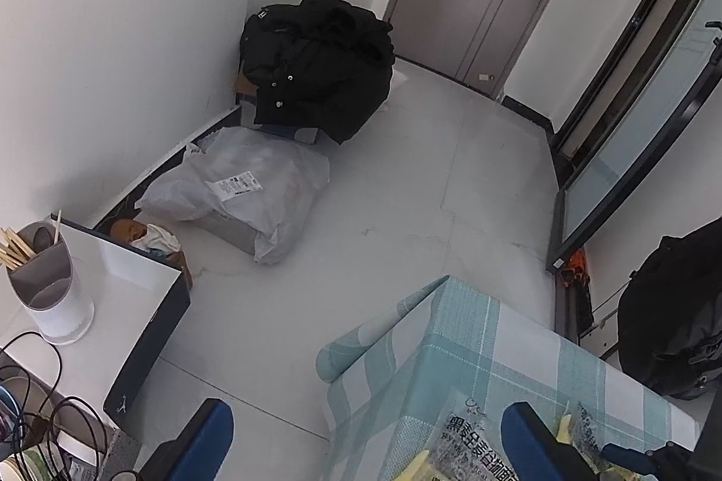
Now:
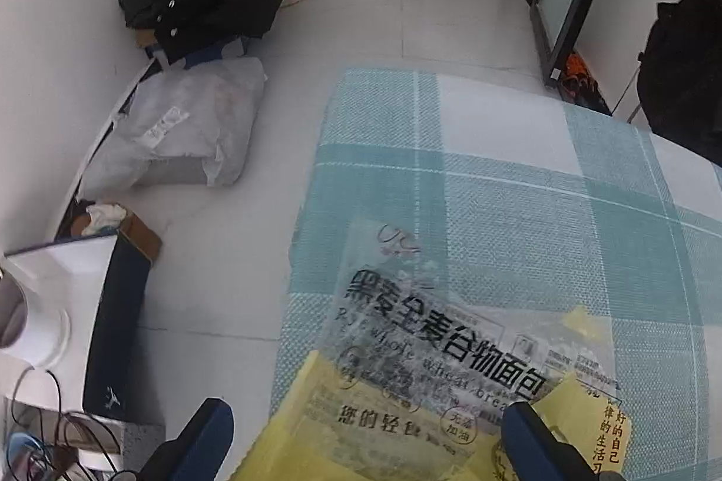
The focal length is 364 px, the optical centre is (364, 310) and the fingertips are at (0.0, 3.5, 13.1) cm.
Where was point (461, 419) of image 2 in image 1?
out of view
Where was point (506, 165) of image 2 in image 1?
[520, 375]
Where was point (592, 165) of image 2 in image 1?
[564, 384]
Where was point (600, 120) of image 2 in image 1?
[578, 355]
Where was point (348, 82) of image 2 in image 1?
[452, 293]
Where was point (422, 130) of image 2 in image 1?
[485, 343]
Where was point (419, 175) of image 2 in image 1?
[478, 370]
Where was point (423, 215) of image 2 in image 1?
[476, 394]
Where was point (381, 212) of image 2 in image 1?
[458, 386]
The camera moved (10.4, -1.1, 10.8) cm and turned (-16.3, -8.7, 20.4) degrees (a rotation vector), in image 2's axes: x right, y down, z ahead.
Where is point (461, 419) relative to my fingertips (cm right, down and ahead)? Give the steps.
Same point in image 1: out of view, so can't triangulate
Depth by eye ~ 10.5 cm
Right of the camera ~ 3.0 cm
Down from the camera ~ 3.4 cm
From the fingertips = (right, down, depth) - fingertips = (3.0, 3.4, 10.5) - (0.0, 3.5, 13.1) = (3.0, -0.1, -2.6) cm
Between the fingers? maybe
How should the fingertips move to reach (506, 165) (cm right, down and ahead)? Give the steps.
Same point in image 1: (520, 375)
Lens distortion: too large to triangulate
Depth by eye ~ 15.0 cm
Right of the camera ~ 6.6 cm
Down from the camera ~ -6.7 cm
From the fingertips = (right, down, depth) - fingertips = (6.6, -6.7, 15.0) - (0.0, 3.5, 13.1) = (6.6, -10.2, 1.9) cm
Between the fingers? no
